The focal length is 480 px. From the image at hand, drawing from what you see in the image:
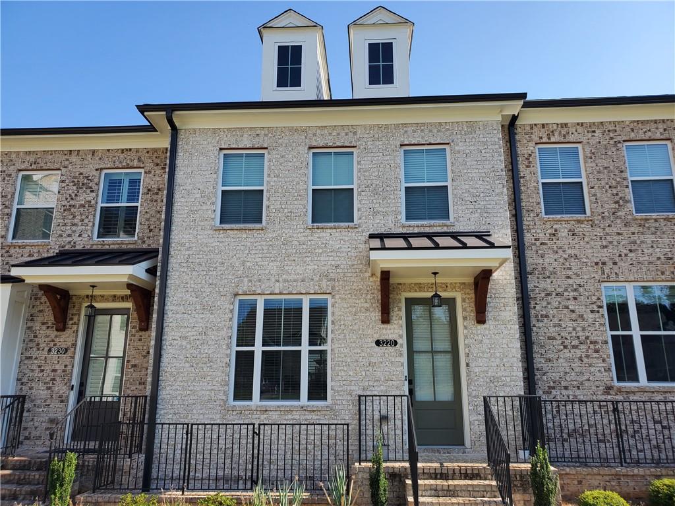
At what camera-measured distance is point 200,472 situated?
8031 millimetres

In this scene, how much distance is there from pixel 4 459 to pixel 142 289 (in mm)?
3537

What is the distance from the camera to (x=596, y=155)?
964 centimetres

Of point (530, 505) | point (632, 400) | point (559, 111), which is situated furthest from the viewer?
point (559, 111)

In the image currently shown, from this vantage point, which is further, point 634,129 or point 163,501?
point 634,129

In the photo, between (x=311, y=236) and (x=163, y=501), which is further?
(x=311, y=236)

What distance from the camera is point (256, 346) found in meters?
8.62

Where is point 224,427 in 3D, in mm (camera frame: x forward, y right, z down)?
(8148, -1918, 2958)

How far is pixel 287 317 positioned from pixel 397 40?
7.07 metres

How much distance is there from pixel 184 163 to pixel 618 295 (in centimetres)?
869

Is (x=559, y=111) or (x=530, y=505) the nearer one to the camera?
(x=530, y=505)

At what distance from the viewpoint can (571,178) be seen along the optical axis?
9656mm

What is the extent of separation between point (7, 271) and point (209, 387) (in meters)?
5.35

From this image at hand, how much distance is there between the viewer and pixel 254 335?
8.70 m

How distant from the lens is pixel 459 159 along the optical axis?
30.3 feet

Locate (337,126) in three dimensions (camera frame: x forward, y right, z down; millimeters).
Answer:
(9562, -7, -2526)

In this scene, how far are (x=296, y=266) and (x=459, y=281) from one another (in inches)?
117

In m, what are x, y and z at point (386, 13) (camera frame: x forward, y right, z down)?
(11.41, 1.17, -5.69)

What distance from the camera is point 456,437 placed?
26.9 ft

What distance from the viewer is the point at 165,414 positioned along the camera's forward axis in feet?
27.2

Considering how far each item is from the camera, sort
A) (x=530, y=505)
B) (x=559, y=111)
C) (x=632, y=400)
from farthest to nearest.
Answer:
(x=559, y=111) → (x=632, y=400) → (x=530, y=505)

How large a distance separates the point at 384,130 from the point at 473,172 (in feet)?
6.31

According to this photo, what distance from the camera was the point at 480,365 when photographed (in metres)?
8.18
